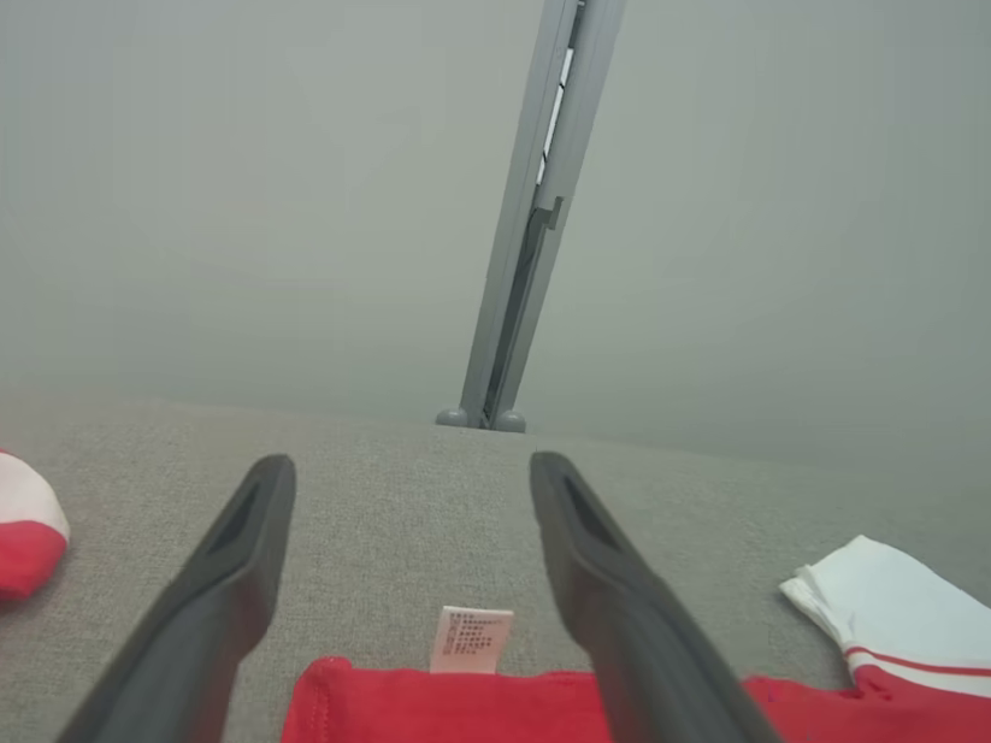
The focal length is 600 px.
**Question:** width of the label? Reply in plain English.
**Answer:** I'd estimate 0.027 meters.

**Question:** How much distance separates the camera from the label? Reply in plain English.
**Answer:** It's roughly 0.226 meters from the lens.

